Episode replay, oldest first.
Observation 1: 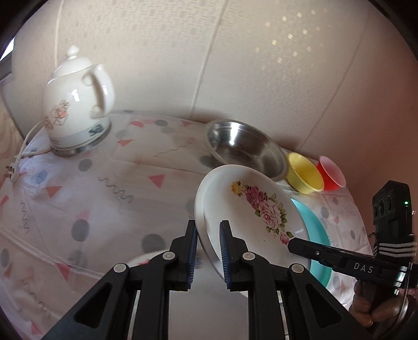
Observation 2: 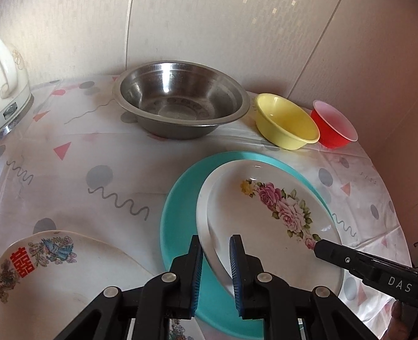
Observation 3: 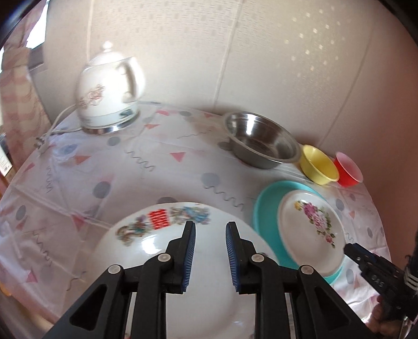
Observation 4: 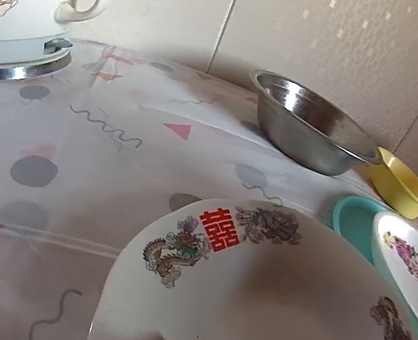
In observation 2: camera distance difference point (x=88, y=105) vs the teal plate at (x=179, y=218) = 7.8 cm
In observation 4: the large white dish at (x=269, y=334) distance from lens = 15.5 cm
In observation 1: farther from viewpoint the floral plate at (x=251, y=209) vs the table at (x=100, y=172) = the table
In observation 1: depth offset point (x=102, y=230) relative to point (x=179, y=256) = 8.9 cm
